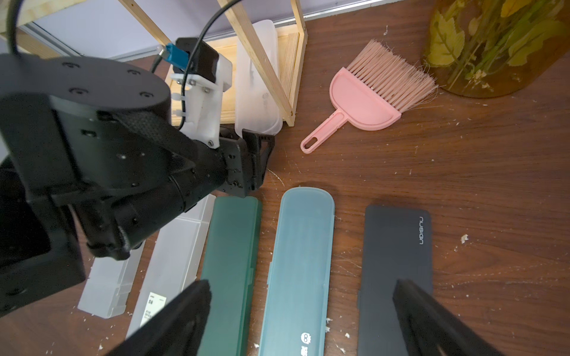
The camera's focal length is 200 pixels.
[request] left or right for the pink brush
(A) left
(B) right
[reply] (B) right
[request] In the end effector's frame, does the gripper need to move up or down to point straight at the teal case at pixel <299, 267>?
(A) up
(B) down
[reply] (B) down
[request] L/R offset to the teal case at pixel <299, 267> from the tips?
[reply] 0.8cm right
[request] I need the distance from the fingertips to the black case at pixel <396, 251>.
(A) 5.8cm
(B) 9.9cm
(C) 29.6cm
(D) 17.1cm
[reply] (D) 17.1cm
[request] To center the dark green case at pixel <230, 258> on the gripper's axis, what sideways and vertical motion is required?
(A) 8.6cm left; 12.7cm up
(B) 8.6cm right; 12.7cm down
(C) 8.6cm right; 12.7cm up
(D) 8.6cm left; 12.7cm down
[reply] (D) 8.6cm left; 12.7cm down
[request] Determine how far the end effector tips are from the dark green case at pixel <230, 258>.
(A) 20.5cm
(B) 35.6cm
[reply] (A) 20.5cm
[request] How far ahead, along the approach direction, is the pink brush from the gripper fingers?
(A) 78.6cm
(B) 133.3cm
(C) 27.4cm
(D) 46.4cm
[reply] (C) 27.4cm
